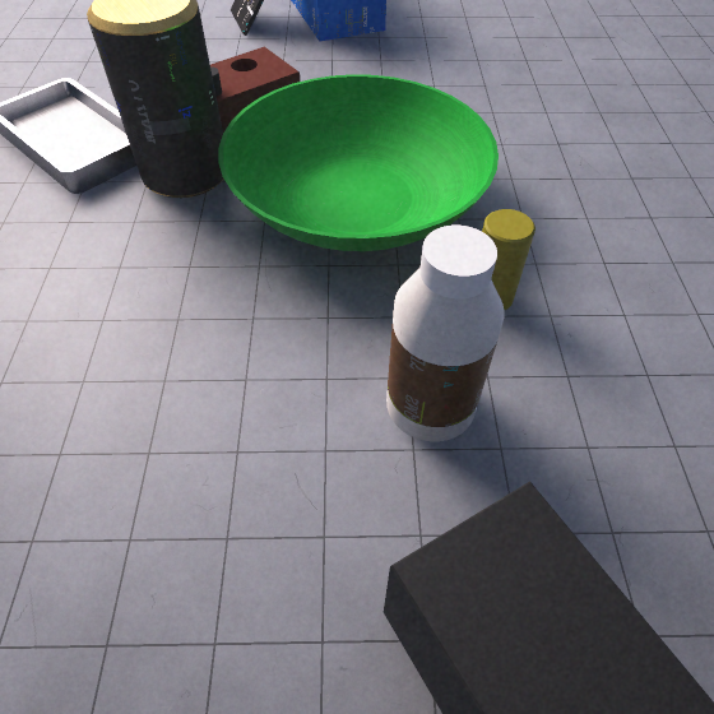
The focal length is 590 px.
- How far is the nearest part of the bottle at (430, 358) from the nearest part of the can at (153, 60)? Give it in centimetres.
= 21.1
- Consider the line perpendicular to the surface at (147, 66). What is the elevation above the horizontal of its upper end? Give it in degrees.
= 0
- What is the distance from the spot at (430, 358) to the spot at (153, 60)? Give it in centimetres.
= 25.3
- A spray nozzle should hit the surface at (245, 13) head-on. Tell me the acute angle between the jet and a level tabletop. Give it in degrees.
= 35
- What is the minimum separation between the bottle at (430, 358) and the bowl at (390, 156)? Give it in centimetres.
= 6.2
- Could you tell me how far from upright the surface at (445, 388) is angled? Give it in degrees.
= 0
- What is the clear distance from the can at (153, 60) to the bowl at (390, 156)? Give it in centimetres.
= 0.9
